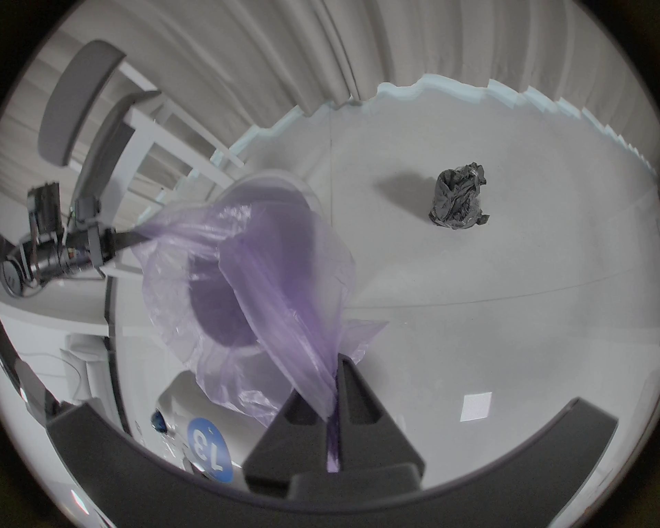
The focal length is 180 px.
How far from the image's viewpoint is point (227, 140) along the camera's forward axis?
0.64 m

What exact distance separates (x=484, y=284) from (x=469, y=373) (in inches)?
7.01

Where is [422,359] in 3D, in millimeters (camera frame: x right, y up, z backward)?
(181, -185, -297)

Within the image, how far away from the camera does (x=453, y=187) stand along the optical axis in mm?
188

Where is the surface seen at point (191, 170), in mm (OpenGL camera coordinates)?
(-795, 535, -785)

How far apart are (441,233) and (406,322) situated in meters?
0.20

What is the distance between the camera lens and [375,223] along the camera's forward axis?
0.39 meters

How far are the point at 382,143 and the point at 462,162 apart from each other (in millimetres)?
221

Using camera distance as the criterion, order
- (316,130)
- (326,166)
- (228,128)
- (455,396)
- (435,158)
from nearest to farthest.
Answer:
(455,396) → (435,158) → (326,166) → (316,130) → (228,128)

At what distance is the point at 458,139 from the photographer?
351 millimetres

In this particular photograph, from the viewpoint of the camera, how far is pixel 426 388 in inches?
11.02

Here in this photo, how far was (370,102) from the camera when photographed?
1.586ft

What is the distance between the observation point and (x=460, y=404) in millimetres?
246

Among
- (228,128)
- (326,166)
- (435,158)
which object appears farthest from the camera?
(228,128)

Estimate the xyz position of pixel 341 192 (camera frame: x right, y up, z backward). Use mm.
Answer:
(29, 184, -437)

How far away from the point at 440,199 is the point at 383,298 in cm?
21.6

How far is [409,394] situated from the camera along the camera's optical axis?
0.29 m

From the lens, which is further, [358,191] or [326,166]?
[326,166]

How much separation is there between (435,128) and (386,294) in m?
0.48

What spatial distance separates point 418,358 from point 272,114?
2.999 ft

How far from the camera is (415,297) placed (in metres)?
0.33

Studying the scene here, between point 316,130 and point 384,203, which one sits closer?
point 384,203

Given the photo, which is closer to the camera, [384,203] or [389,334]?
[389,334]
